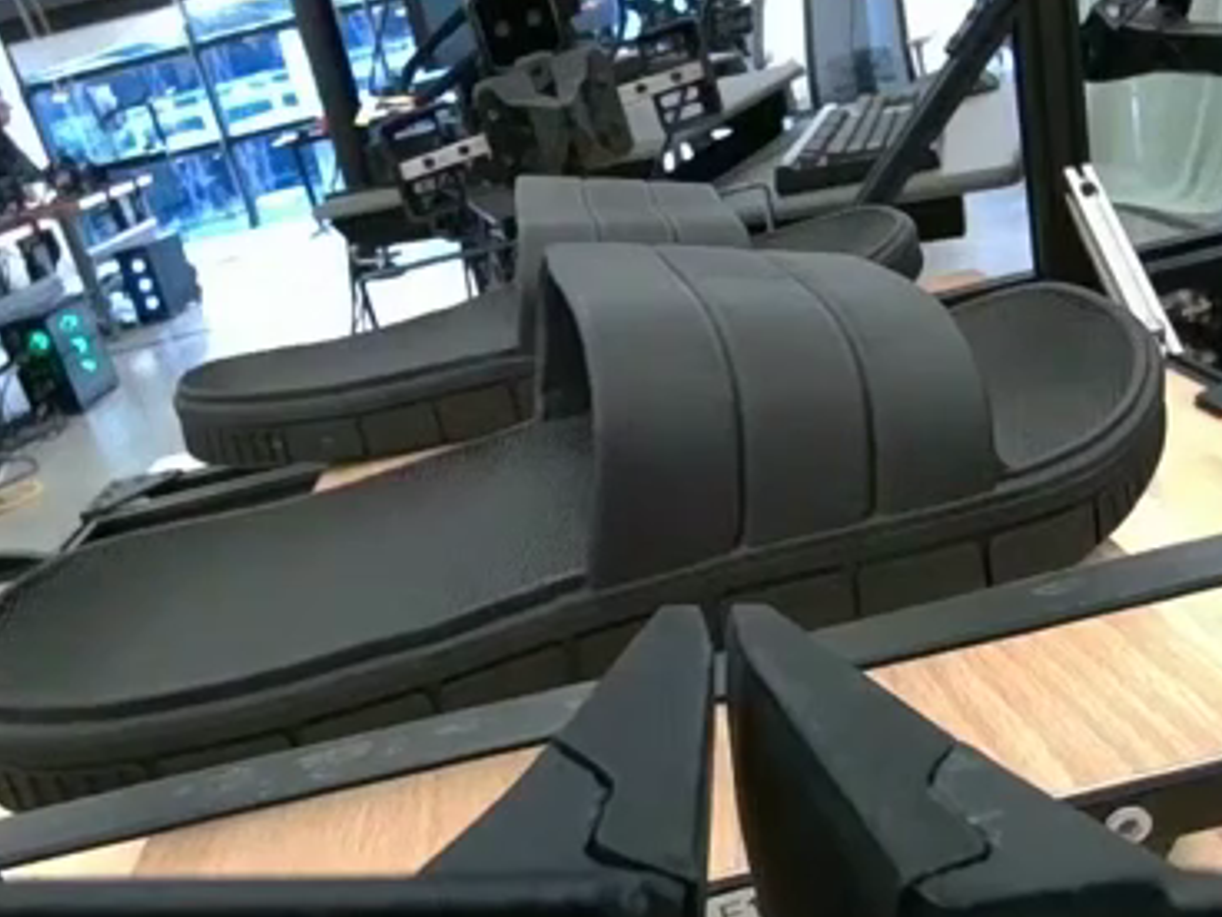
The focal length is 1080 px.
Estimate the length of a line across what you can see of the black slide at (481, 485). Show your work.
Physical size ≈ 27.1 cm
Opposite edges: (1, 595), (1144, 334)
Apparent size = sqrt((1144 - 1)^2 + (595 - 334)^2) = 1172 px
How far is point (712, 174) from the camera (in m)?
1.253
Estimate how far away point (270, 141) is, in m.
4.982
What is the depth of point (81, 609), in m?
0.237
